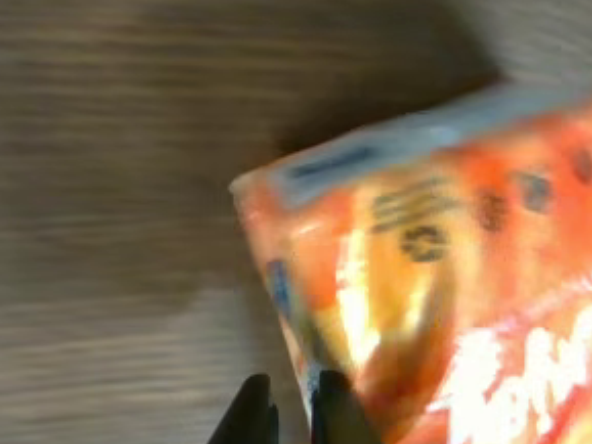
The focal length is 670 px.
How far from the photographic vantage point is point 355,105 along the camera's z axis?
10.9 centimetres

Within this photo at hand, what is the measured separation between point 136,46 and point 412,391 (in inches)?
2.48

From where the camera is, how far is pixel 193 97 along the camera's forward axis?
4.03 inches

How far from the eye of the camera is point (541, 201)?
3.43 inches

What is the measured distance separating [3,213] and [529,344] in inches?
3.13

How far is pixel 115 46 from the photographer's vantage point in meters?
0.098

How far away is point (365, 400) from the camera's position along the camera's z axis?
87 millimetres

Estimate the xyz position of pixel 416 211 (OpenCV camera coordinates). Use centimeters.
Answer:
(1.5, -0.1, 8.4)

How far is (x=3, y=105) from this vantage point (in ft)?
0.320

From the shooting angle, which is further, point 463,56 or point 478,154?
point 463,56

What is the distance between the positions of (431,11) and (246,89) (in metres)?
0.033

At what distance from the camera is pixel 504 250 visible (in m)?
0.086

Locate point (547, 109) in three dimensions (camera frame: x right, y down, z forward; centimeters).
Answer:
(3.4, -1.5, 8.9)

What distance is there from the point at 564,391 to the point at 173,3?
0.079 m

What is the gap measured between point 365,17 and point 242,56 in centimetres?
2.1

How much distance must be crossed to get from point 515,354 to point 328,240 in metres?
0.030

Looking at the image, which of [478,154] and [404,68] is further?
[404,68]

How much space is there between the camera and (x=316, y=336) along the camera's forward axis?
0.282ft

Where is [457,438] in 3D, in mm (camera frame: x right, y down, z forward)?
(21, 29, 90)

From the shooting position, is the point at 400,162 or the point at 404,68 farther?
the point at 404,68

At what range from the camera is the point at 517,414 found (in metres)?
0.092
